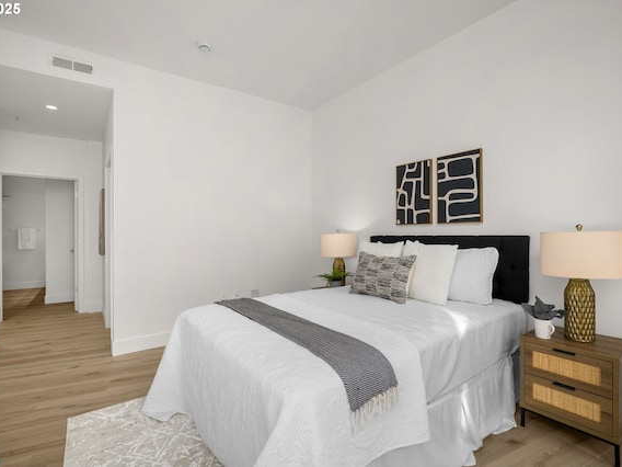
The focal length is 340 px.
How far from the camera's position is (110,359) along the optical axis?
11.1 feet

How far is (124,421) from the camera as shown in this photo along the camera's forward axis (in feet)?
7.37

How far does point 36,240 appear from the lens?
296 inches

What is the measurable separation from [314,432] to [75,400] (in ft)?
7.46

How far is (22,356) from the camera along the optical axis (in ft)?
11.4

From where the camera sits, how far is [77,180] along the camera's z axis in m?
5.29

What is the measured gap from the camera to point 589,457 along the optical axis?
1794 mm

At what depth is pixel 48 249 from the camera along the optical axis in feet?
20.1

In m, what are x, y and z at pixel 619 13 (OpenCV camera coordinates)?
(1.91, -1.36, 2.04)

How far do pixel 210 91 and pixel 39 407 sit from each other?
3375 millimetres

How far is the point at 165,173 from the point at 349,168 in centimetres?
211

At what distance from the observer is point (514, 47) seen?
2542 mm

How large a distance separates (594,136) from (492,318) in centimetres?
136

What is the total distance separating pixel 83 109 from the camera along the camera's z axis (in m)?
3.97

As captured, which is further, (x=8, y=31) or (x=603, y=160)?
(x=8, y=31)

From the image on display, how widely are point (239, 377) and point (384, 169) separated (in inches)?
110

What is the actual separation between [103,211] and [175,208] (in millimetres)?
1803

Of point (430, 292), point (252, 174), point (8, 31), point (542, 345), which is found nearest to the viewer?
point (542, 345)

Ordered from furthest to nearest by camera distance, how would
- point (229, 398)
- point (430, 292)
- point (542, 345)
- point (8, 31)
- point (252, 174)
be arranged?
point (252, 174)
point (8, 31)
point (430, 292)
point (542, 345)
point (229, 398)

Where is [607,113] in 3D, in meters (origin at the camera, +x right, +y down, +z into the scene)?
(1.89, -0.76, 2.10)

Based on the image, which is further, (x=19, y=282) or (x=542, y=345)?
(x=19, y=282)

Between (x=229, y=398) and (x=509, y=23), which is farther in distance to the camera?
(x=509, y=23)

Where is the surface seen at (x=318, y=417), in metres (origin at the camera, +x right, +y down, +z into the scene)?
(0.03, 0.67, 1.24)
